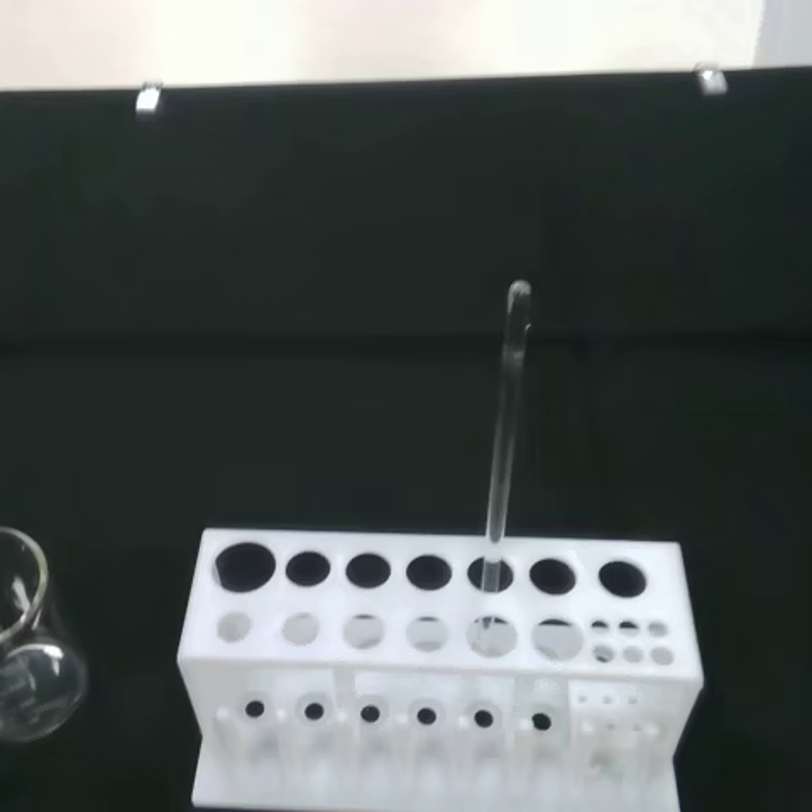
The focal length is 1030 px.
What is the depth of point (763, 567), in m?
0.583
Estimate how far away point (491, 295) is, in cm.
74.6
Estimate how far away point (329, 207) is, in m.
0.825
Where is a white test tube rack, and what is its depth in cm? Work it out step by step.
Position in the image: (437, 669)
Opposite edges: (179, 666), (702, 680)
Span in pixels = sqrt((702 - 179)**2 + (680 - 666)**2) = 523 px
Actual span ~ 22.6 cm
Depth = focal length * actual span / span in pixels = 1030 * 22.6 / 523 = 44.5 cm
